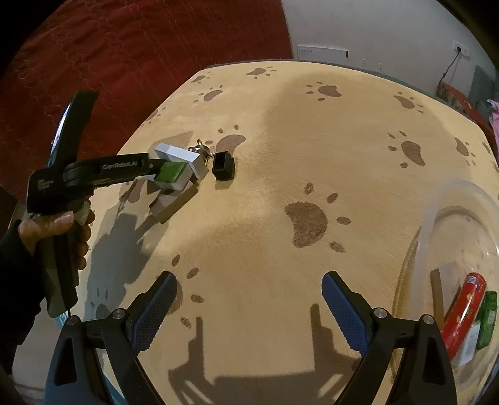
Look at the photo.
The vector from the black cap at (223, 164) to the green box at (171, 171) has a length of 6 centimeters.
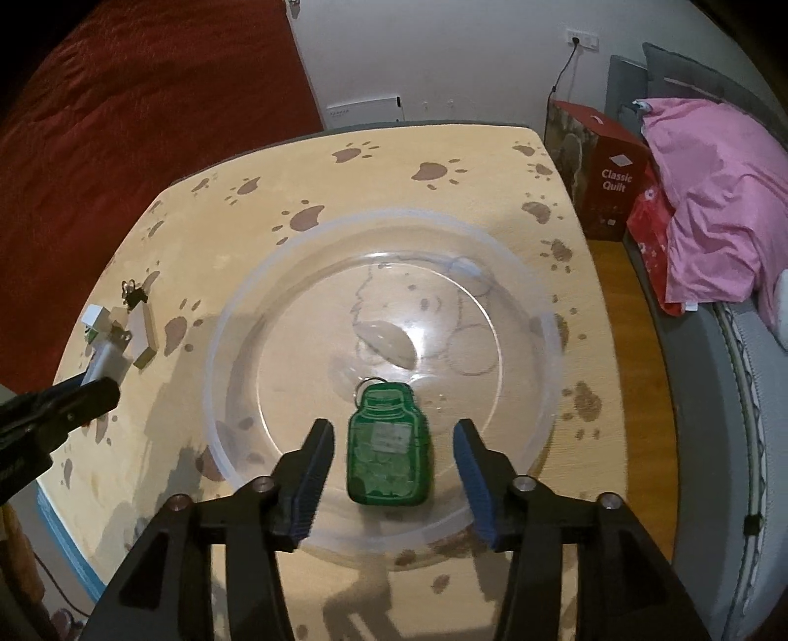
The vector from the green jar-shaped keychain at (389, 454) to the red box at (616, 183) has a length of 133 centimeters.
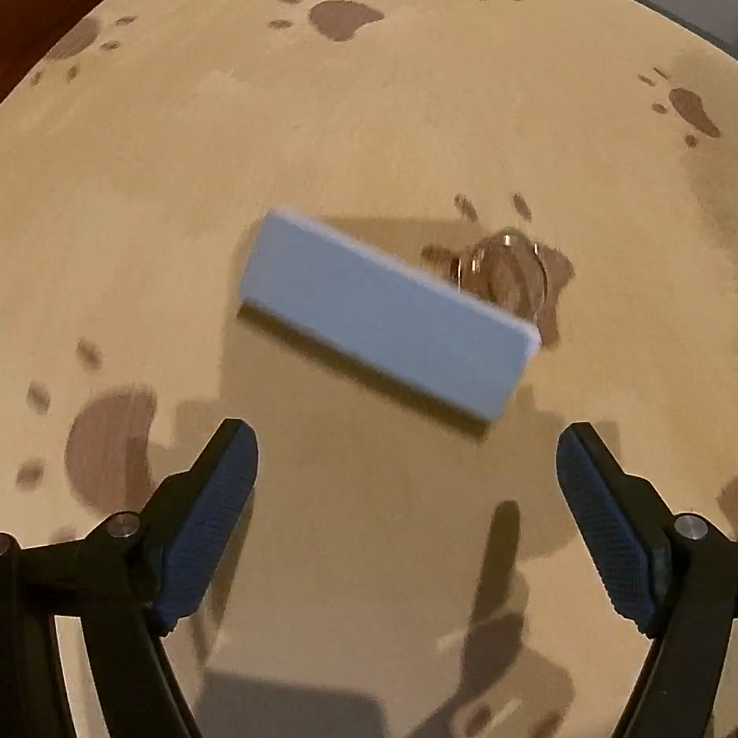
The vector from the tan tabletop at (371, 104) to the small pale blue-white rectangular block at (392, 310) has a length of 11 centimeters.
